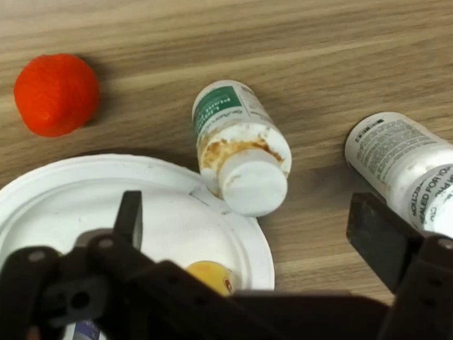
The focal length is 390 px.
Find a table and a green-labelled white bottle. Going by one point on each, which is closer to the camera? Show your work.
Table: pixel (151, 27), depth ≈ 22.4 cm
Green-labelled white bottle: pixel (244, 143), depth ≈ 16.4 cm
Compare the depths: 16.4 < 22.4
Answer: green-labelled white bottle
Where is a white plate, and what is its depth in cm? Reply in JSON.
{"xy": [87, 197], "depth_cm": 26.5}
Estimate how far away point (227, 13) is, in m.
0.22
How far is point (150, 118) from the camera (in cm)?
24.6
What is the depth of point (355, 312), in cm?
9.0
